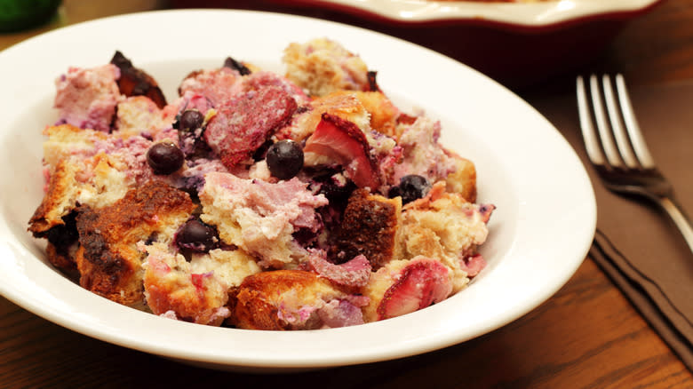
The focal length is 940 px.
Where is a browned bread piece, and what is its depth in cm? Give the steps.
Pixel: (123, 236)
Endpoints: (84, 287), (171, 186)
Apparent span = sqrt((171 - 84)^2 + (287 - 186)^2) = 133 px
True span ≈ 4.2 cm
Distance from the camera = focal length * true span / apparent span = 940 * 4.2 / 133 = 29.7 cm
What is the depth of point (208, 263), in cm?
29.8
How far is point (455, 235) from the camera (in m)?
0.32
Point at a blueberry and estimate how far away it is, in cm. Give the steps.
Pixel: (410, 188)
Endpoints: (387, 195), (429, 183)
Apparent span = sqrt((429 - 387)^2 + (195 - 183)^2) = 44 px
True span ≈ 1.5 cm
Distance from the camera = focal length * true span / apparent span = 940 * 1.5 / 44 = 32.0 cm
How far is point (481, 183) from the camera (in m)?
0.36
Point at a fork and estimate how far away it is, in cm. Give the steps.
Pixel: (625, 148)
Endpoints: (578, 75), (690, 250)
Apparent span = sqrt((690 - 578)^2 + (250 - 75)^2) = 208 px
True span ≈ 9.3 cm
Distance from the camera = focal length * true span / apparent span = 940 * 9.3 / 208 = 42.0 cm
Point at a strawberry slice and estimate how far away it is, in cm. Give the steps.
Pixel: (344, 149)
Endpoints: (318, 124), (379, 182)
Apparent span = sqrt((379 - 318)^2 + (182 - 124)^2) = 84 px
True span ≈ 2.8 cm
Distance from the camera = focal length * true span / apparent span = 940 * 2.8 / 84 = 31.3 cm
